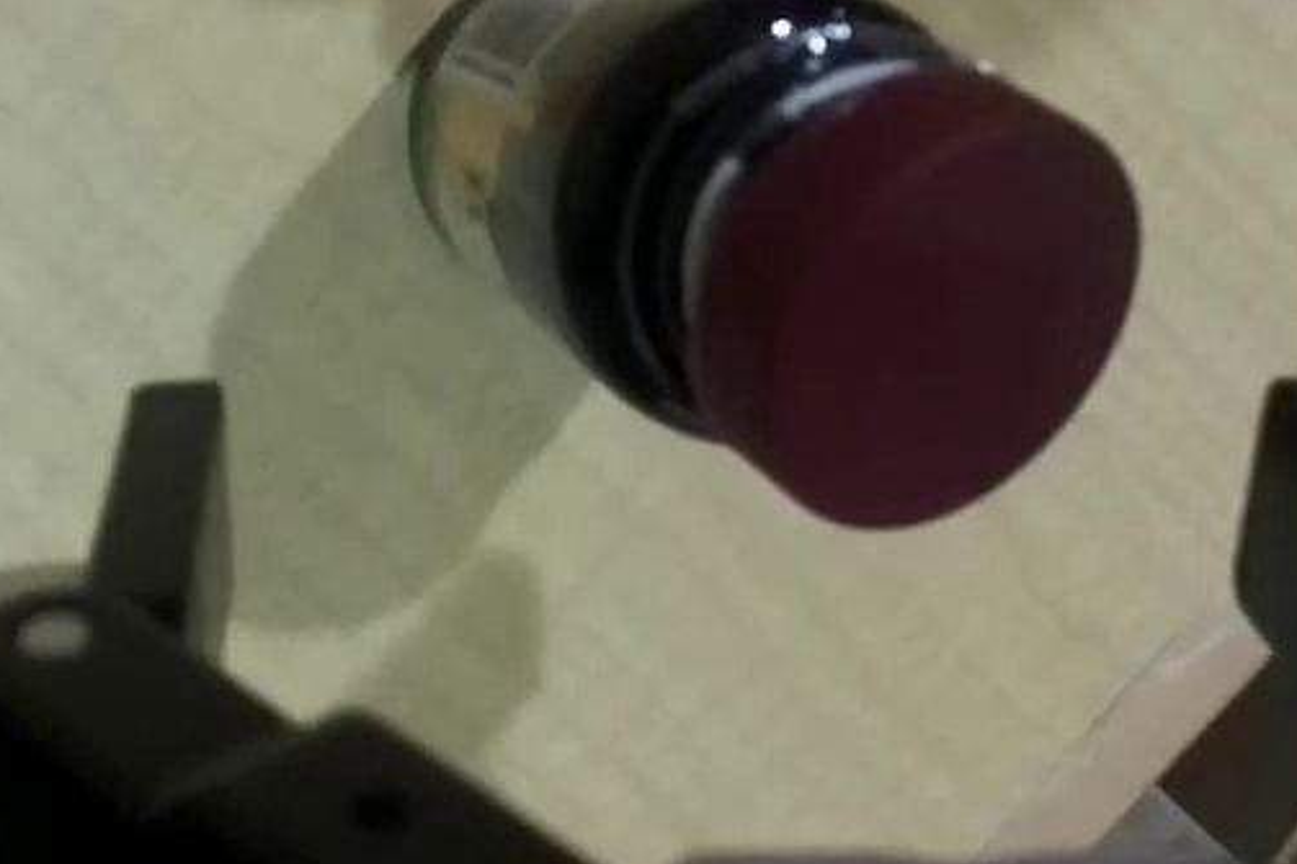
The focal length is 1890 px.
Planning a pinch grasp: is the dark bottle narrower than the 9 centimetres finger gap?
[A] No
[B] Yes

B

